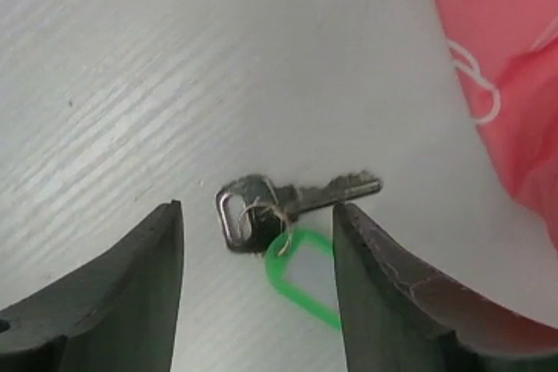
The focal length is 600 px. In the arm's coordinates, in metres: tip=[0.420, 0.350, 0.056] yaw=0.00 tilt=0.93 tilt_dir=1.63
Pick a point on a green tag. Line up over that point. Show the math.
Green tag: at (301, 256)
Going straight down, the gripper lands at: (269, 205)
Gap right in the picture ≈ 0.010 m
Gap up in the picture ≈ -0.016 m
Picture right, in the arm's axes = (cos(yaw), sin(yaw)) = (cos(0.00), sin(0.00)) = (1.000, 0.000)
Picture up, in the arm's axes = (-sin(yaw), cos(yaw)) = (0.000, 1.000)
Move = gap right · picture right + gap up · picture up = 0.010 · (1.000, 0.000) + (-0.016) · (0.000, 1.000) = (0.010, -0.016) m
Target = tip + move = (0.420, 0.350) + (0.010, -0.016) = (0.430, 0.334) m
Distance to move = √(0.010² + (-0.016)²) = 0.019 m
Lined up to begin with (within 0.02 m)? 0.019 < 0.02, so yes
